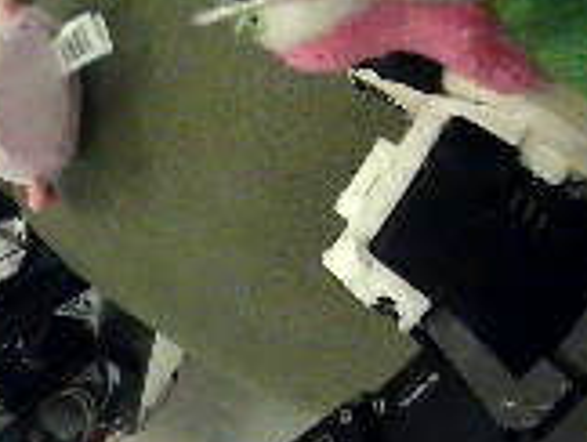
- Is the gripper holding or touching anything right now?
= I can't tell for sure, because the view is blurry and no clear grip on anything is visible.
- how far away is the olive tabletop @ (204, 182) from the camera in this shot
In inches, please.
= 6.8
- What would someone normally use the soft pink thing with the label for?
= Playing or cuddling
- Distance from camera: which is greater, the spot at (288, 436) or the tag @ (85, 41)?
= spot at (288, 436)
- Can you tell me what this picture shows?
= A blurry view of an olive-coloured surface with a pink plush toy on the left, pink and green fuzzy material at the top right, and black and white mechanical parts around the lower edges and right side.
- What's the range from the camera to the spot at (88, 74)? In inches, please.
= 6.3
